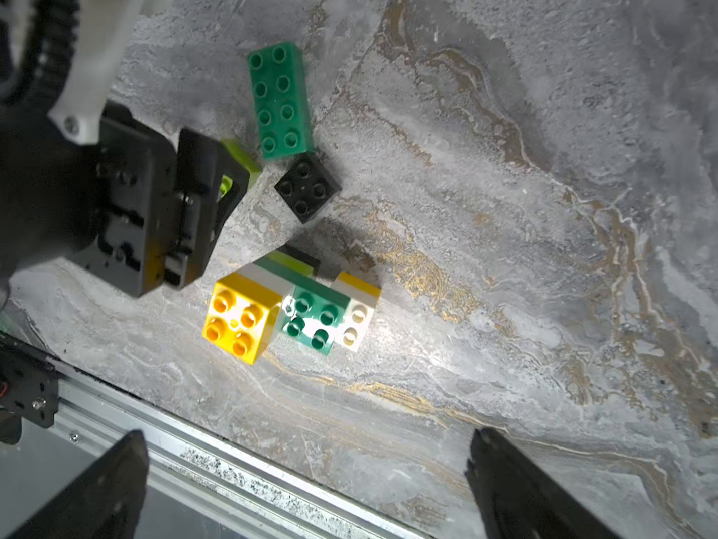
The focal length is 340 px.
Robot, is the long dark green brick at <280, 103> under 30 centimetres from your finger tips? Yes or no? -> Yes
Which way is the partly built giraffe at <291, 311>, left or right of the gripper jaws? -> Left
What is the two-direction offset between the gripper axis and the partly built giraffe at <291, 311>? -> Left 1.6 centimetres, then down 3.0 centimetres
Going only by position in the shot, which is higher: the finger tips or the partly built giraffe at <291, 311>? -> The partly built giraffe at <291, 311>
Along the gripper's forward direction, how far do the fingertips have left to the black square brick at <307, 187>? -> 15.9 centimetres
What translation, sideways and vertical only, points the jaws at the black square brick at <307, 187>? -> Left 0.7 centimetres, then up 2.6 centimetres
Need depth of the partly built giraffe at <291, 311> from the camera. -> 20.2 centimetres
